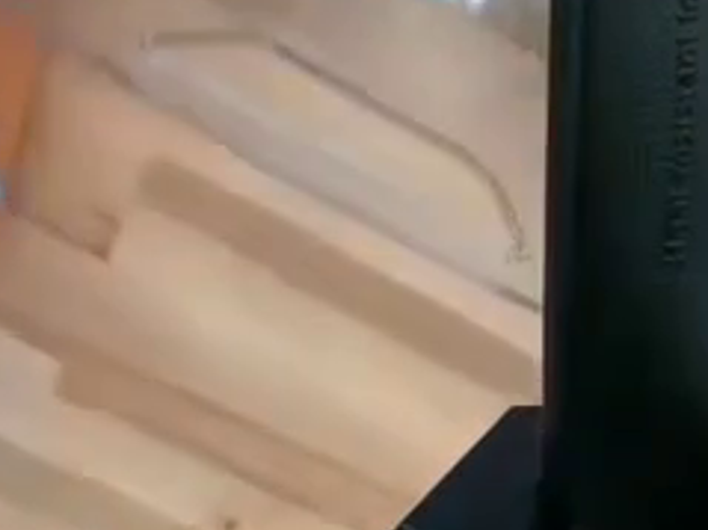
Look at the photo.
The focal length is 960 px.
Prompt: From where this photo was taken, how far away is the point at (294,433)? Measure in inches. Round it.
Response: I'd say 13 inches.

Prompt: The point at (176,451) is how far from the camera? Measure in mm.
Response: Looks like 348 millimeters.

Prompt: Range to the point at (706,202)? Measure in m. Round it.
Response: It's 0.08 meters away.

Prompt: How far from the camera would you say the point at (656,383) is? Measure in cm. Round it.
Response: It's about 8 centimeters away.

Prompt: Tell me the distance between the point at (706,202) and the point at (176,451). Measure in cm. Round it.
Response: My estimate is 29 centimeters.

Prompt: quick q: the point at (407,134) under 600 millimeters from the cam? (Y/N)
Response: Y

